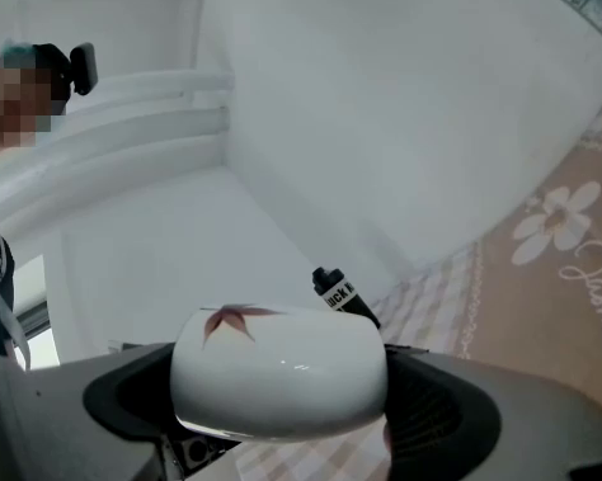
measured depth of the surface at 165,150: 768 millimeters
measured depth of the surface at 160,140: 701 millimeters
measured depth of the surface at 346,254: 712 millimeters
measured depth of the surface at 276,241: 879 millimeters
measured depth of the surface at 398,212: 517 millimeters
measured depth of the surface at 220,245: 766 millimeters
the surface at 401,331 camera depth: 339 millimeters
